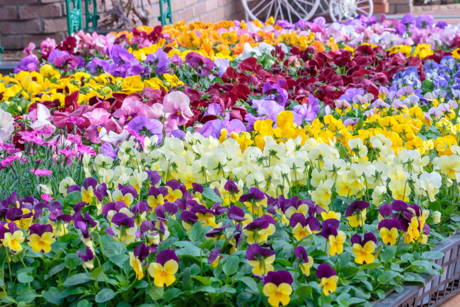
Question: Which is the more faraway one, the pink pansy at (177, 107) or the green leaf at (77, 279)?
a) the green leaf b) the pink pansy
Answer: b

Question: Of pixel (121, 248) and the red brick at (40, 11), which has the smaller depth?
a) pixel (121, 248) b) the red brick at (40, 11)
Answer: a

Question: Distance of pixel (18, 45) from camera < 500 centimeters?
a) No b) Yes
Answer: b

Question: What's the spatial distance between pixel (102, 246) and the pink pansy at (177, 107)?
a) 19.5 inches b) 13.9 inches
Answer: a

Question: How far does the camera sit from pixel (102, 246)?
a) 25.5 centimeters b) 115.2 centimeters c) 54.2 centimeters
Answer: b

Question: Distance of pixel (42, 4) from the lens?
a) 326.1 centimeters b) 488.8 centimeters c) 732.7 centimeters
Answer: a

